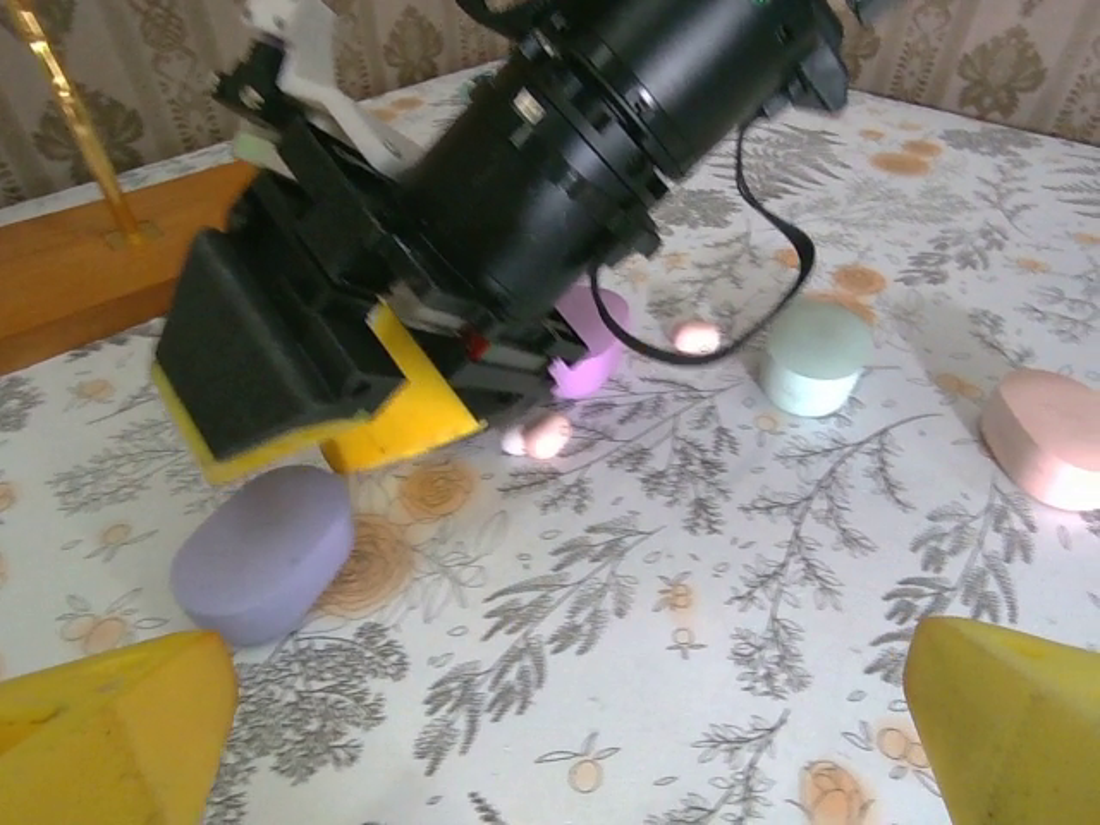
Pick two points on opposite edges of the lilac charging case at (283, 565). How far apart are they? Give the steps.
Physical size ≈ 4.3 cm
Opposite edges: (223, 505), (317, 599)
Size in the image = sqrt((317 - 223)^2 + (599 - 505)^2) = 133 px
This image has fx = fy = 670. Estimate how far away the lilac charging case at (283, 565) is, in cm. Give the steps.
Distance = focal length * physical size / size in the image = 670 * 4.3 / 133 = 21.7 cm
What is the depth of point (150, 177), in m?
0.461
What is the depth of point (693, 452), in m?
0.270
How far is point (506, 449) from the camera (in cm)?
26.5
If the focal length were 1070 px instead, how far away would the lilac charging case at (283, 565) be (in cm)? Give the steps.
Distance = focal length * physical size / size in the image = 1070 * 4.3 / 133 = 34.6 cm
